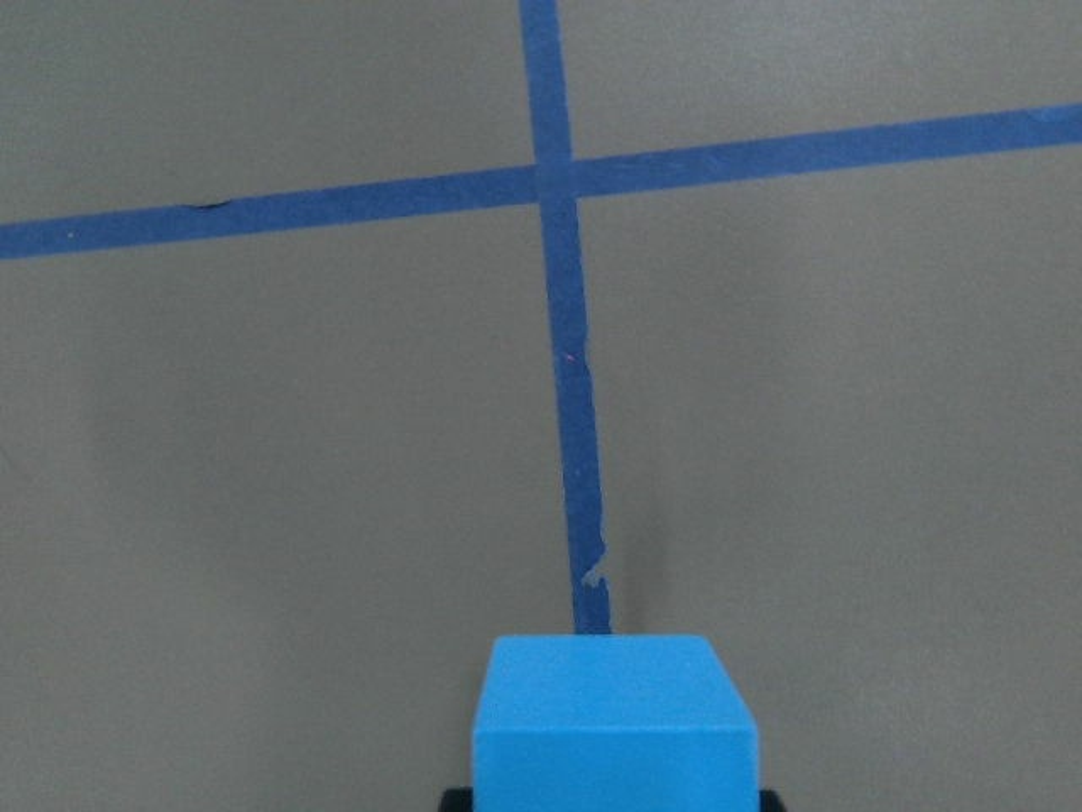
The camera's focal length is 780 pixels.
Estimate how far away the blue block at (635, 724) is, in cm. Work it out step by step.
Physical size ≈ 4.6 cm
Opposite edges: (475, 724), (754, 724)
Apparent size = 754 - 475 = 279 px
Depth = focal length * physical size / apparent size = 780 * 4.6 / 279 = 12.9 cm
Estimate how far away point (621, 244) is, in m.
0.208
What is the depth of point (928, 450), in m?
0.204
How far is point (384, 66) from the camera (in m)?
0.211
